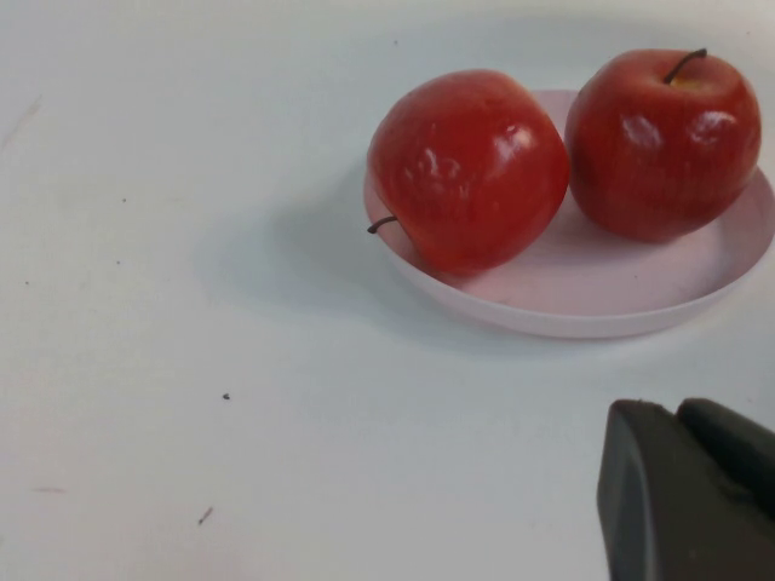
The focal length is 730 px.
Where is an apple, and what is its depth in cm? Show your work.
Location: (662, 130)
Edges: (663, 50), (663, 241)
Size in the image = 241 − 50 = 191 px
Physical size ≈ 7.9 cm
Depth = focal length × physical size ÷ size in the image = 730 × 7.9 ÷ 191 = 30.2 cm
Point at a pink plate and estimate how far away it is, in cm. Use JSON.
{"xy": [590, 283], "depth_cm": 31.6}
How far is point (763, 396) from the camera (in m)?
0.269
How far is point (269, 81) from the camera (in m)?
0.486
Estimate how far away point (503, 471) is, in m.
0.253
